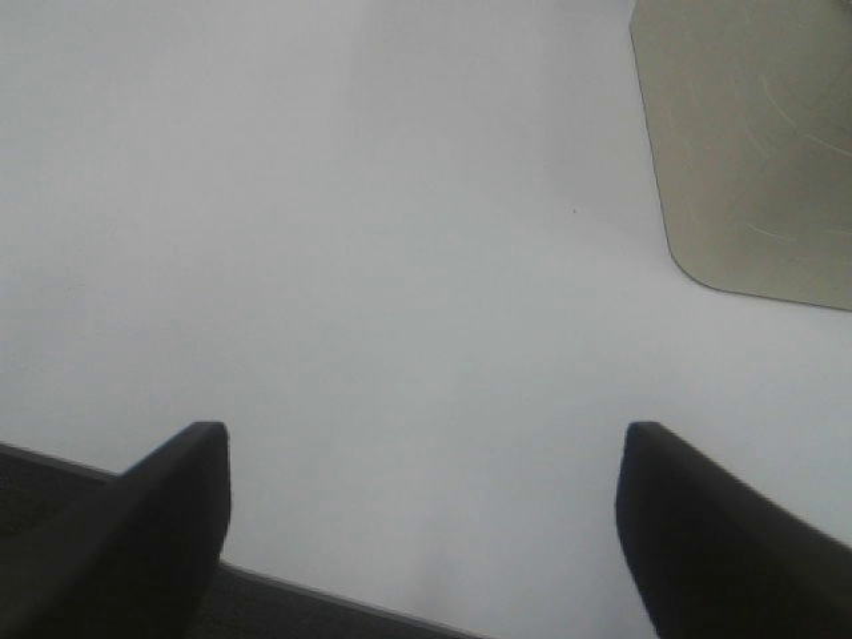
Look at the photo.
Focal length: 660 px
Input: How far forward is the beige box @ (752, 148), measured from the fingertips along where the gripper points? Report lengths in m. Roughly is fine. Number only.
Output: 0.26
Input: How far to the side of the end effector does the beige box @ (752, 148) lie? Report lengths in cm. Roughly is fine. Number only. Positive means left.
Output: -18
